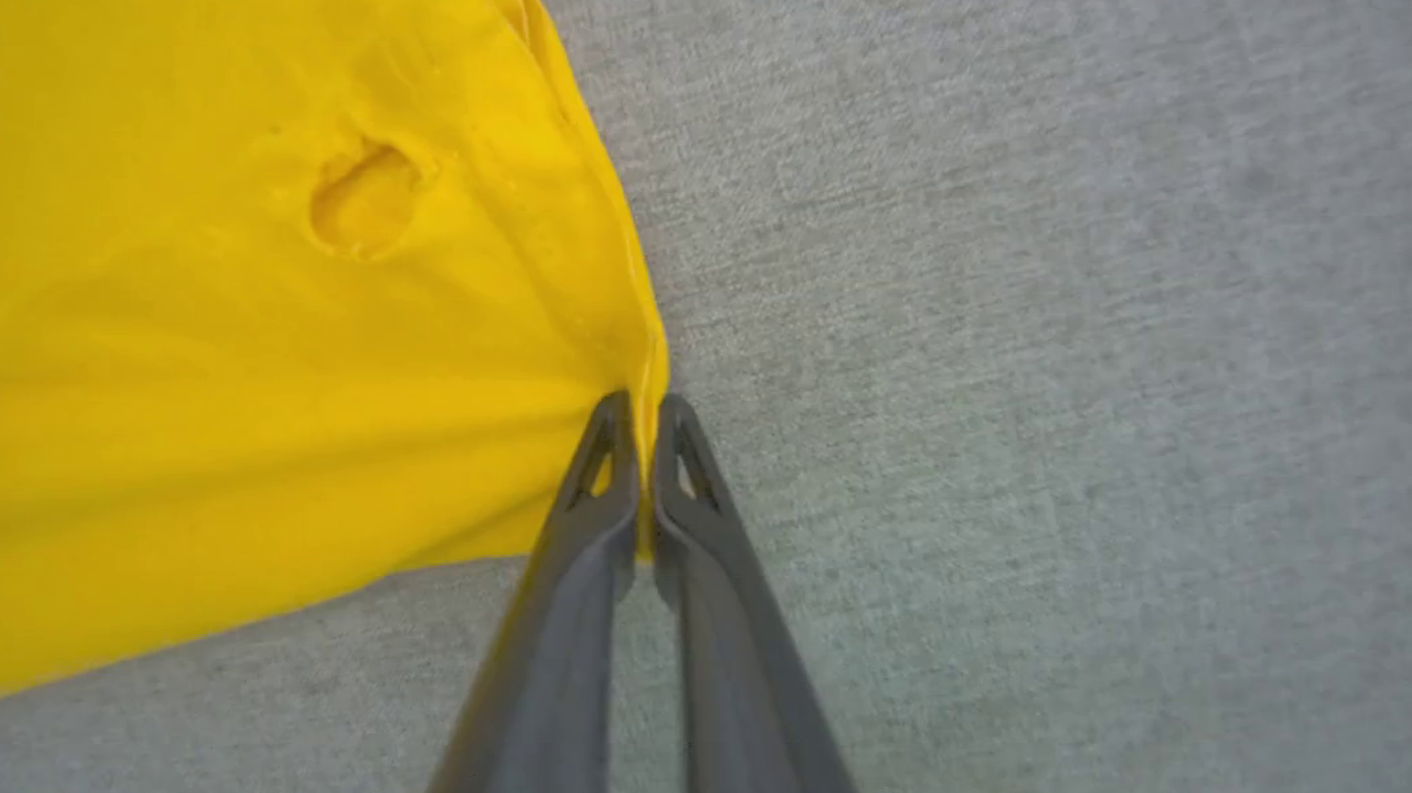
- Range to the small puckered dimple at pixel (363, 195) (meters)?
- 0.104 meters
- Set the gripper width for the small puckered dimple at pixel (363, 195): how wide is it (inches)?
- 0.6 inches
